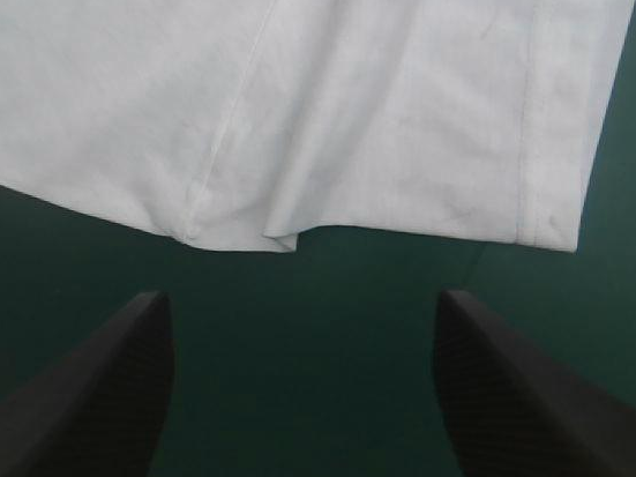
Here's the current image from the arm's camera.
Give the two-axis move, ignoring depth, that centers the gripper on the T-shirt located at [271, 83]. -> 1.0 cm left and 3.0 cm up should do it.
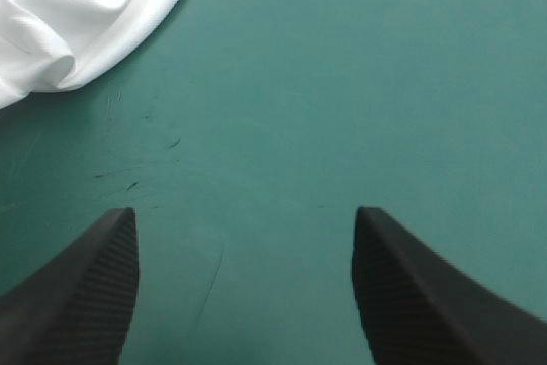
Give the two-axis move, ignoring depth, that centers the gripper on the T-shirt located at [36, 5]. -> 10.7 cm left and 3.2 cm up should do it.
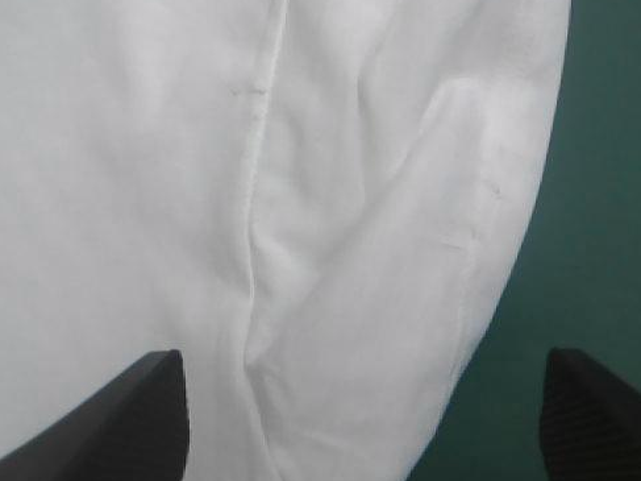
Give the two-axis move, ignoring depth, that centers the gripper on the T-shirt located at [132, 137]. -> 7.5 cm left and 2.4 cm up should do it.
